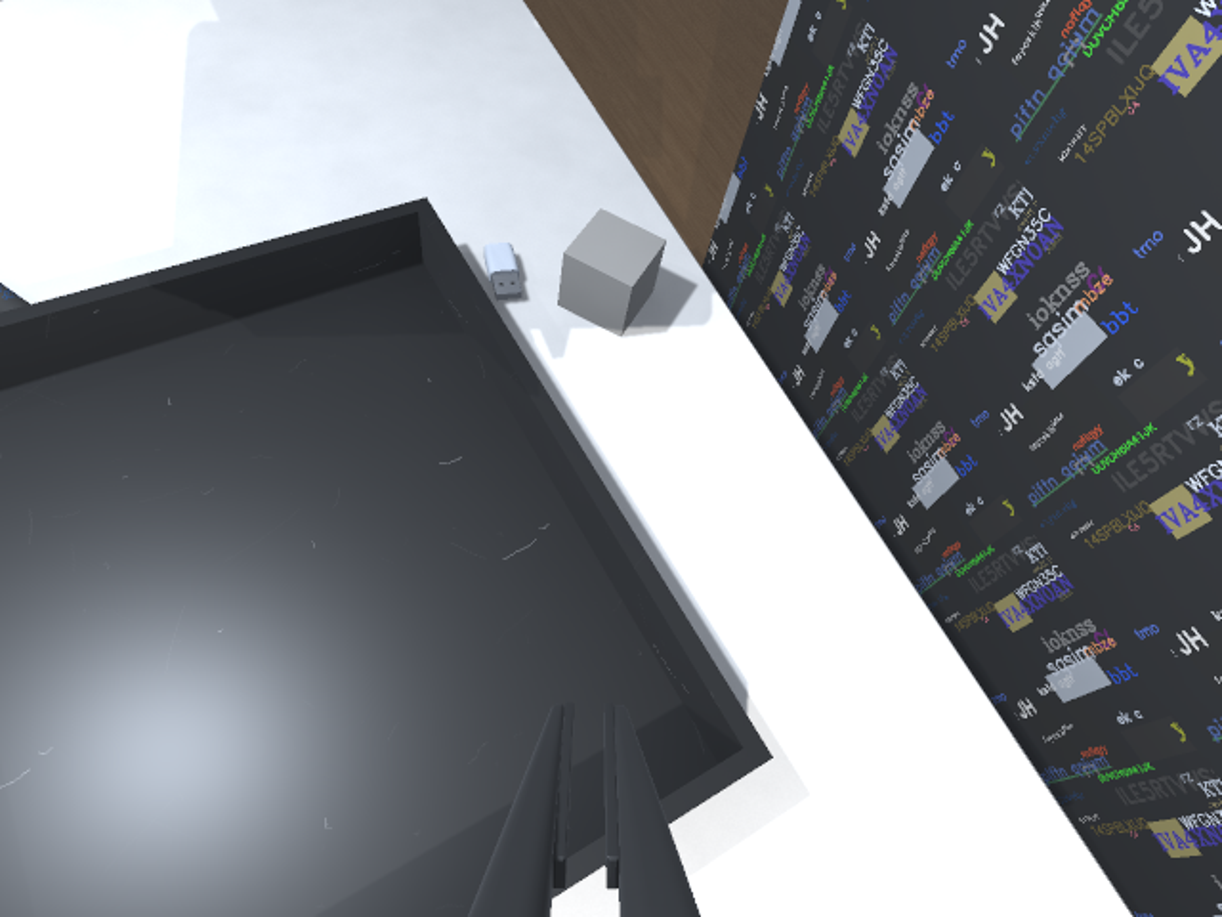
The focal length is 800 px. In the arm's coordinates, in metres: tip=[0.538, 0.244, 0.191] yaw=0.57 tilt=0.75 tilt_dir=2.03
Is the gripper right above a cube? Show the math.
Cube: pixel (610, 272)
Where the gripper would land if lowered straight down: (539, 818)
Offset right in the image ≈ 0.017 m
Offset up in the image ≈ 0.214 m
Image right, in the arm's axes = (cos(yaw), sin(yaw)) = (cos(0.57), sin(0.57)) = (0.842, 0.540)
Image up, in the arm's axes = (-sin(yaw), cos(yaw)) = (-0.540, 0.842)
Move = offset right × image right + offset up × image up = 0.017 × (0.842, 0.540) + 0.214 × (-0.540, 0.842) = (-0.101, 0.189) m
Goal = tip + move = (0.538, 0.244) + (-0.101, 0.189) = (0.437, 0.433) m
Distance to move = √((-0.101)² + 0.189²) = 0.214 m
Lined up (within 0.02 m)? 0.214 ≥ 0.02, so no
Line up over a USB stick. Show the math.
USB stick: pixel (503, 270)
Where the gripper would land if lowered straight down: (539, 818)
Offset right in the image ≈ -0.029 m
Offset up in the image ≈ 0.232 m
Image right, in the arm's axes = (cos(yaw), sin(yaw)) = (cos(0.57), sin(0.57)) = (0.842, 0.540)
Image up, in the arm's axes = (-sin(yaw), cos(yaw)) = (-0.540, 0.842)
Move = offset right × image right + offset up × image up = -0.029 × (0.842, 0.540) + 0.232 × (-0.540, 0.842) = (-0.150, 0.180) m
Goal = tip + move = (0.538, 0.244) + (-0.150, 0.180) = (0.388, 0.424) m
Distance to move = √((-0.150)² + 0.180²) = 0.234 m
Lined up to begin with (within 0.02 m)? 0.234 ≥ 0.02, so no
